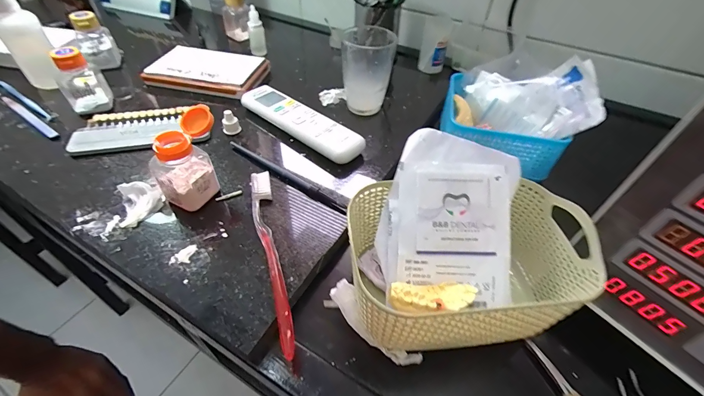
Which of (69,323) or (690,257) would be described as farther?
(69,323)

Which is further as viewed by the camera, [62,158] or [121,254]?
[62,158]

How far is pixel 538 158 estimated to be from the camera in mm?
372

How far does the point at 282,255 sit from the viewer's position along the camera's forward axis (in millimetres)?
288

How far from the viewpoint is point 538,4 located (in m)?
0.501

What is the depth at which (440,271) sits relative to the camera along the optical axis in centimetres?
26.0

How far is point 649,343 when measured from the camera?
0.768ft

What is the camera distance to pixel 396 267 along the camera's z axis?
260 millimetres

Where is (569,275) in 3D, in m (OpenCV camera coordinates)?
(0.164, 0.058, 0.247)

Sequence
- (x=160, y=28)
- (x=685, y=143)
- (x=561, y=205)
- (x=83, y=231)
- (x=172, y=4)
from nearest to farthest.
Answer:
1. (x=685, y=143)
2. (x=561, y=205)
3. (x=83, y=231)
4. (x=172, y=4)
5. (x=160, y=28)

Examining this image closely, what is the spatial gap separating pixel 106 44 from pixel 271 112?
31.7cm

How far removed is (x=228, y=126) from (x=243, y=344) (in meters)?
0.263

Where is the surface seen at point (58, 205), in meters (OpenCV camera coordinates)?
(-0.281, 0.007, 0.314)

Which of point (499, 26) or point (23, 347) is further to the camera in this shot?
point (499, 26)

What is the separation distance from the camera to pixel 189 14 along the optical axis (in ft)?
2.206

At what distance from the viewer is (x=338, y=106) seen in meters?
0.456

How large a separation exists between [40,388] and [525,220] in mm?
636

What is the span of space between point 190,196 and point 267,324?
144mm

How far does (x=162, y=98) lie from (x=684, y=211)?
581 millimetres

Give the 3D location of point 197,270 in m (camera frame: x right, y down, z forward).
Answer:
(-0.129, 0.061, 0.275)

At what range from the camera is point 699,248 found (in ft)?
0.658

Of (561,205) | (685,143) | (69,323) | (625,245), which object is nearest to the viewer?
(685,143)

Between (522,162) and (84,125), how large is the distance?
0.528 m
